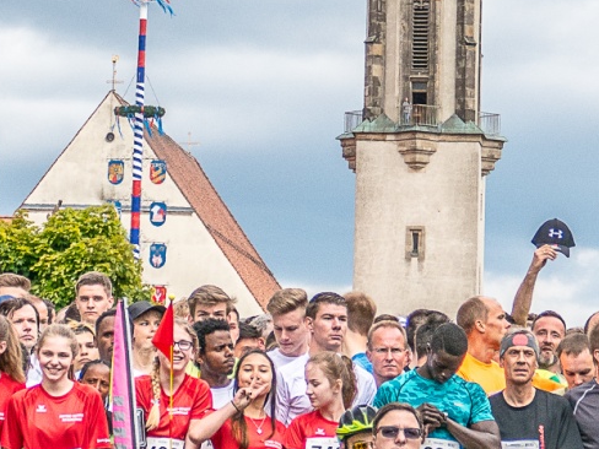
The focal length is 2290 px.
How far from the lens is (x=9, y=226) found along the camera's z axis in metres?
63.9

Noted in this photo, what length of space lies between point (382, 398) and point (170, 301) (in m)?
1.69

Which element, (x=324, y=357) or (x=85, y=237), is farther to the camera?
(x=85, y=237)

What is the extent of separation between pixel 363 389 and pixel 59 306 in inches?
1967

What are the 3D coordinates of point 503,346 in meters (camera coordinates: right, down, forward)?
(1.07, 0.64, 11.92)

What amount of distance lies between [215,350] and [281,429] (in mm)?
589

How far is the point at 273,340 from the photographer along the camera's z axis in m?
14.8

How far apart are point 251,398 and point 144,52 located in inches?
2178

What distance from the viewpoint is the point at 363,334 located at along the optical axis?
14659 mm

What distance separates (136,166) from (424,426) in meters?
57.3

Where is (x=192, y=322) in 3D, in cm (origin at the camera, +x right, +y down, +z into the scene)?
(-62, 56, 1324)

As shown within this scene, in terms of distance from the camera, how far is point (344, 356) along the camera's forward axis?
13.0m

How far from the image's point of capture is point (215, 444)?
12.3 metres

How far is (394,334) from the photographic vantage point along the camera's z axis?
12926mm

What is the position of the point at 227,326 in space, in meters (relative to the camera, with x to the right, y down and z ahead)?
(-0.39, 0.56, 12.53)

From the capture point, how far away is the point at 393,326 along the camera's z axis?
12988 millimetres

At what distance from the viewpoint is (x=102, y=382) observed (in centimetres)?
1328

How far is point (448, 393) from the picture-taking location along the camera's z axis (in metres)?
11.4

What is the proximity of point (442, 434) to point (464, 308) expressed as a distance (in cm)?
189

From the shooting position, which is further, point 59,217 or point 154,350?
point 59,217

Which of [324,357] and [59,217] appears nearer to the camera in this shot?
[324,357]
